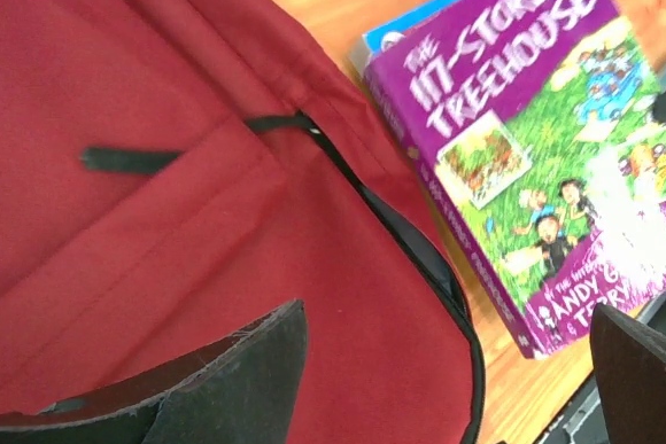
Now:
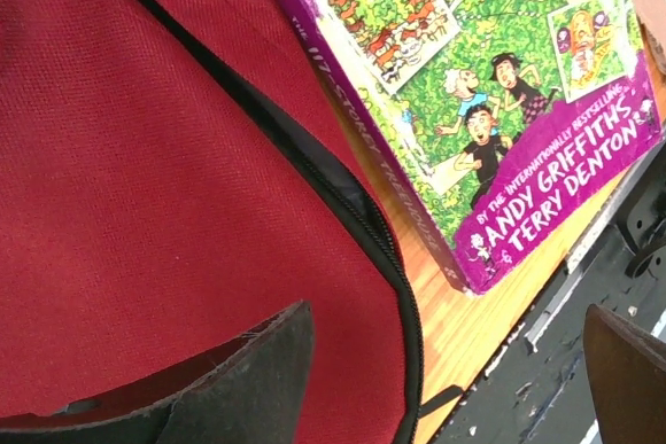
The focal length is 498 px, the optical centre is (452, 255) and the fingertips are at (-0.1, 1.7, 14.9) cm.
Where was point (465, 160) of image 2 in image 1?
[534, 252]
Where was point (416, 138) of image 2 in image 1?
[496, 236]
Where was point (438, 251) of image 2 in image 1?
[511, 321]
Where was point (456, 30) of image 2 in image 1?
[528, 166]
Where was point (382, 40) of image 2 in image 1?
[474, 176]
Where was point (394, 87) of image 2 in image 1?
[481, 203]
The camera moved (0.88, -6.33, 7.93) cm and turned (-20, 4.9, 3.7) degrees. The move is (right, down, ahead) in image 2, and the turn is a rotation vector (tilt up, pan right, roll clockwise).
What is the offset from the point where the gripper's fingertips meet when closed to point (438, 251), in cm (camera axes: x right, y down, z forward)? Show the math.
Same point in image 1: (511, 321)
Lens distortion: small
With the camera's turn undone = (511, 321) rotated by (20, -4.9, -3.7) degrees = (467, 143)
Parallax in y = 143 - 251 = -108 px
Pixels from centre = 143 - 255 = -112 px
Depth = (focal length * move down - pixels from centre * move ahead) / parallax = (498 * (-6.33) - (-112) * 7.93) / (-108) = (-3152.34 - (-888.16)) / (-108) = -2264.18 / (-108) = 21.0 cm
Right of the camera = (x - centre x) * depth / focal length = (438 - 452) * 21.0 / 498 = -0.6 cm
Down from the camera = (y - centre y) * depth / focal length = (251 - 255) * 21.0 / 498 = -0.2 cm
From the fingertips = (right, down, depth) - fingertips = (-0.6, -0.2, 21.0) - (-0.1, 1.7, 14.9) = (-0.5, -1.9, 6.1) cm
Is that point where the fingertips would close? no
